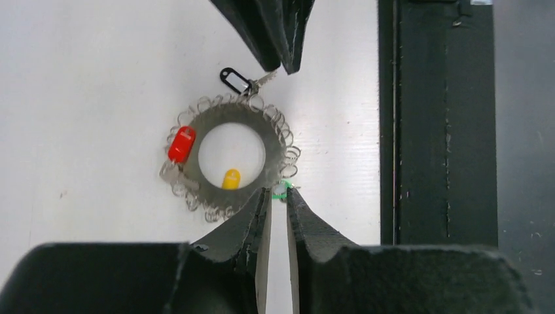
### Estimate how much forward motion is left before the fingertips come level with the red key near 182,144. A rough figure will do. Don't use digits.
one hundred fifty-nine millimetres

### how far forward along the approach axis is the yellow key near 232,178 relative to the finger tips
A rough figure will do. Don't use digits.
one hundred thirty-three millimetres

### Do you need to move left to be aligned with the yellow key near 232,178? Reply YES or NO.
YES

### How big is the sideways gap from the hand to the red key near 182,144, and which way? A rough figure will do. Don't use digits.
one hundred twenty-three millimetres to the left

